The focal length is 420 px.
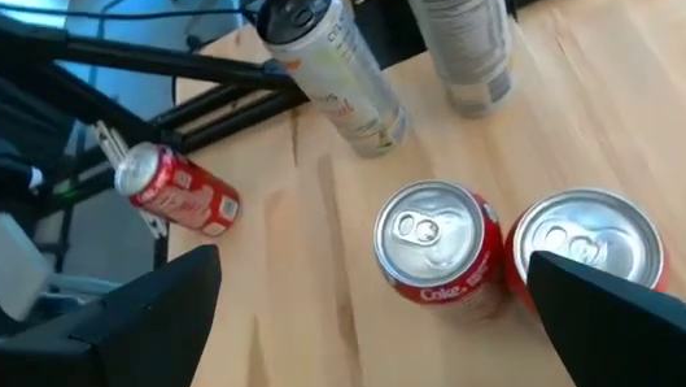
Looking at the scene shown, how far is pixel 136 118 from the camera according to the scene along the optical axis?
517 mm

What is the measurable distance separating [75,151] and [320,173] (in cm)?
44.9

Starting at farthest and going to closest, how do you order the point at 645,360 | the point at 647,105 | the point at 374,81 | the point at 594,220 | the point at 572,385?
the point at 647,105 > the point at 374,81 > the point at 572,385 > the point at 594,220 > the point at 645,360

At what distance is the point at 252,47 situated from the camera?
1.954 ft

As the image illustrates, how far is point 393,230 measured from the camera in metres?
0.214

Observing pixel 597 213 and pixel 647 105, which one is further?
pixel 647 105

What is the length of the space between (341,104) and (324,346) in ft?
0.715

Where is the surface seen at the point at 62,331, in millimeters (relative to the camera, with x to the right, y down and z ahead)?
(-41, 20, 61)

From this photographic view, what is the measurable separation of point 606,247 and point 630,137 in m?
0.220

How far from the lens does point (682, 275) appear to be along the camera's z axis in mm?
287

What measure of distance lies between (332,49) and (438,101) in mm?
147

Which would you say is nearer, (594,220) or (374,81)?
(594,220)

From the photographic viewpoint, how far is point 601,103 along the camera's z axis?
355 mm

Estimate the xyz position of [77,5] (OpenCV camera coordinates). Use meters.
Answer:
(-1.846, -1.301, 2.874)

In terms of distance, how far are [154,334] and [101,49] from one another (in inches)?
17.04

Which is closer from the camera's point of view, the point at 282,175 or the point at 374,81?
the point at 374,81

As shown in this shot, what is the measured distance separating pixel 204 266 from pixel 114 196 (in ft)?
1.919

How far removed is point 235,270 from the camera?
0.458 m

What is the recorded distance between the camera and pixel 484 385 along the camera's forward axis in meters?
0.276

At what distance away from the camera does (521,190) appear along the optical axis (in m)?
0.313

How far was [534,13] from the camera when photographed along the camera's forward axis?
0.416 m

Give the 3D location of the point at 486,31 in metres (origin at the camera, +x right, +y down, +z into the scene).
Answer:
(0.093, -0.104, 0.268)

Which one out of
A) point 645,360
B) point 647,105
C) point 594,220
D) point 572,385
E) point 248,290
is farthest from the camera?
point 248,290
